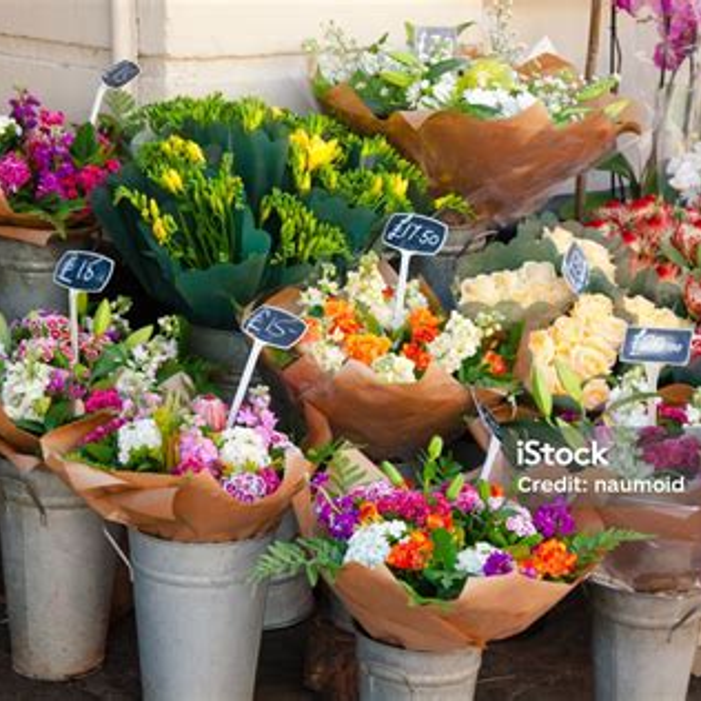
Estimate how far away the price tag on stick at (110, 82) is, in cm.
388.9
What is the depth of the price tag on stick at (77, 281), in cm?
345.1
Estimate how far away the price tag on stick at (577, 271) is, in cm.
350.4
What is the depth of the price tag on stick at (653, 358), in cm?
321.1
